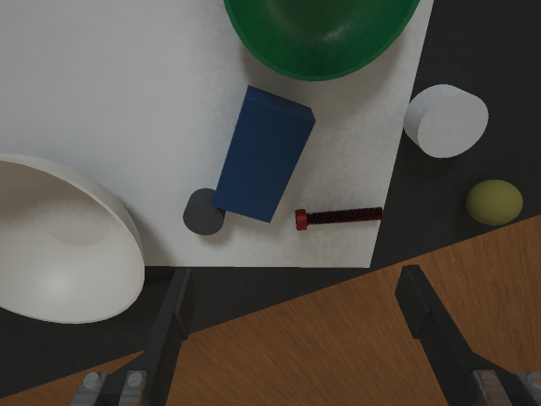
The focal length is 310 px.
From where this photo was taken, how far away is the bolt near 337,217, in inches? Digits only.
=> 10.5
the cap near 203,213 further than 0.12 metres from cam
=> yes
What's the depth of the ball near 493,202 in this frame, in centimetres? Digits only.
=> 23.8
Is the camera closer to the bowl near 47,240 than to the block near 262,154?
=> no
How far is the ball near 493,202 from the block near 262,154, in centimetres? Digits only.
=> 17.9
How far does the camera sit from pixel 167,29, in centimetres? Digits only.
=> 20.1
